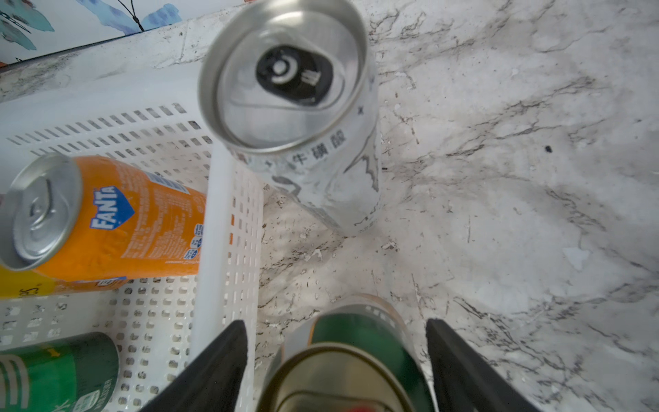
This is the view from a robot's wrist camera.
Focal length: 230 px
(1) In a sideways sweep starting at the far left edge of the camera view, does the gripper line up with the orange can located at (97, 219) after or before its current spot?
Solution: before
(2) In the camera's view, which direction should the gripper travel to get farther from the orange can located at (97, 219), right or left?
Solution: right
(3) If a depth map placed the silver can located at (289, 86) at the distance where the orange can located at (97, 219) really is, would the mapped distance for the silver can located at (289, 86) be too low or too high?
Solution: too high
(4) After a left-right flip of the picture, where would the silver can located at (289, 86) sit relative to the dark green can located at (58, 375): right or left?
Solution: left
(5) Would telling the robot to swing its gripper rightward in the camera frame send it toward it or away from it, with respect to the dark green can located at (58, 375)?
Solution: away from it
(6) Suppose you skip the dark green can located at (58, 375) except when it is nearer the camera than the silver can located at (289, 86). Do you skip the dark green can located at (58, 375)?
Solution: yes
